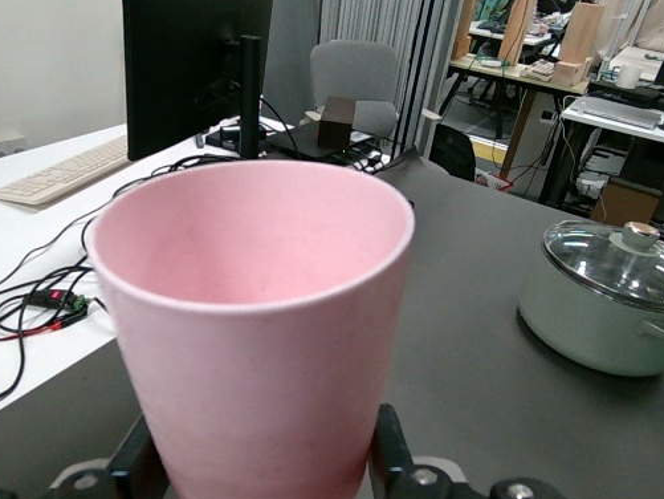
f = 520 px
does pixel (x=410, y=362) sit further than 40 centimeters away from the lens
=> yes
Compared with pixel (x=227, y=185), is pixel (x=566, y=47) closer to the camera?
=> no
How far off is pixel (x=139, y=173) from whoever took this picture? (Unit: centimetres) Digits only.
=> 116.0
